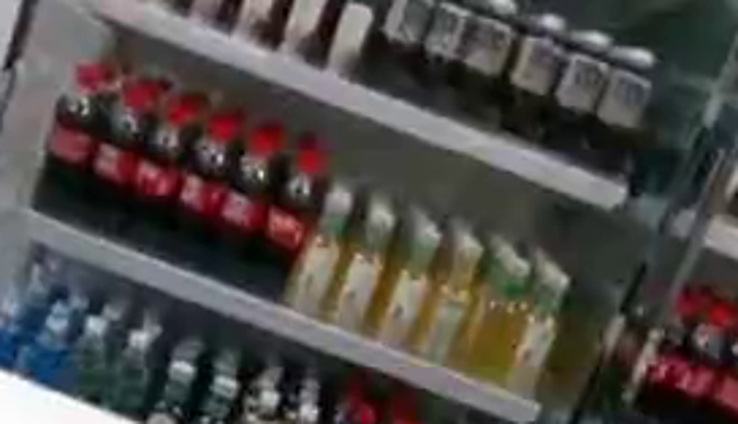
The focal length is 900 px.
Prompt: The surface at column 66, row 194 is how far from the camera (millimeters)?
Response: 1379mm.

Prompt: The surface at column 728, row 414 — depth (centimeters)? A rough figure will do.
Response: 147cm.

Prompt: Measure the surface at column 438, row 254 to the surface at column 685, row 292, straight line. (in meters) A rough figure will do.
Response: 0.40m.

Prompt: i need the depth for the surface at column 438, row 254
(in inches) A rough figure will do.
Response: 57in.

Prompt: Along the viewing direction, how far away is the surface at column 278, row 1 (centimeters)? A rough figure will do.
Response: 139cm.

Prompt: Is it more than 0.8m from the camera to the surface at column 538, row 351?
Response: Yes.

